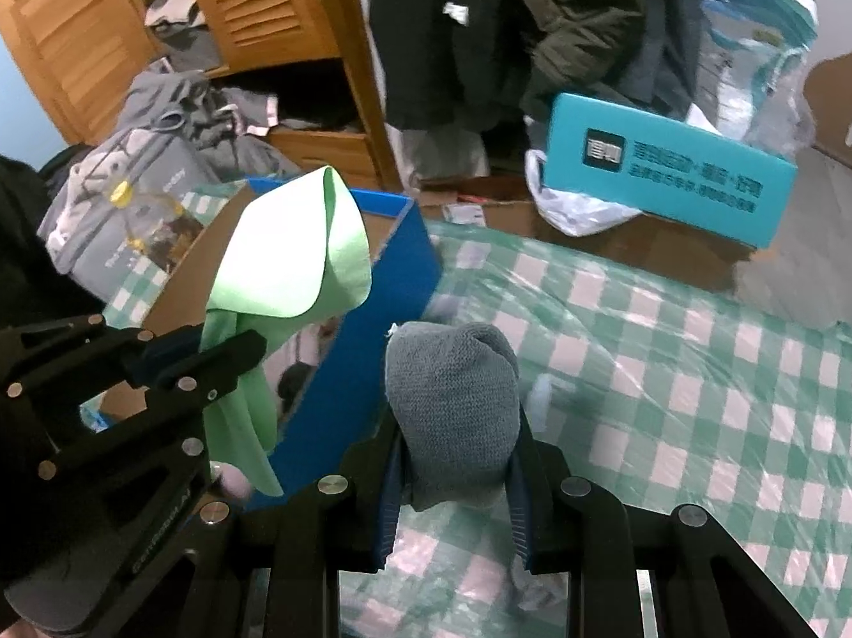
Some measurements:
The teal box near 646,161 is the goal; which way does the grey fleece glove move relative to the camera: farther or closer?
farther

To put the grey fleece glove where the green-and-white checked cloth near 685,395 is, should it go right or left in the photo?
right

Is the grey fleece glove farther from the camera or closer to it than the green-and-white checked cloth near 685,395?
closer

